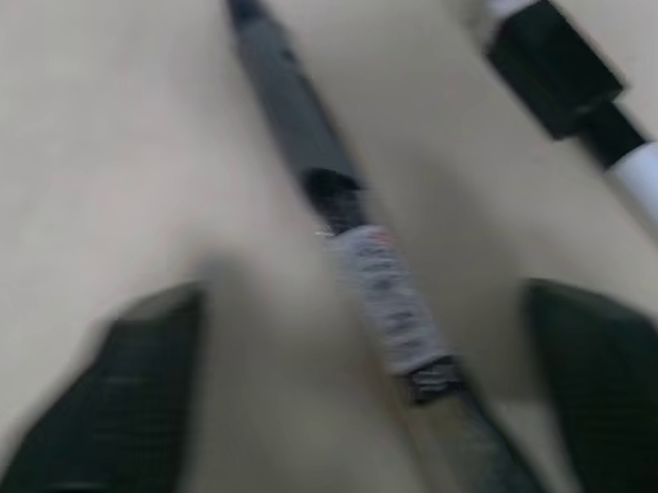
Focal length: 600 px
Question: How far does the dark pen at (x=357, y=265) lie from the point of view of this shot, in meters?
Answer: Maybe 0.101m.

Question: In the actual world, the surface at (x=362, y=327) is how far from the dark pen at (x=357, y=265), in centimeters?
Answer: Just about 1.3cm.

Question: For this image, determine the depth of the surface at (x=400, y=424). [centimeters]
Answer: I'd say 10.0cm.

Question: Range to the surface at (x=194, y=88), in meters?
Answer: Roughly 0.124m from the viewpoint.

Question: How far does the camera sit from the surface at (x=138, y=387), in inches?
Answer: Close to 2.7in.

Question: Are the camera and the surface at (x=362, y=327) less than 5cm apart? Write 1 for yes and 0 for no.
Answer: 0

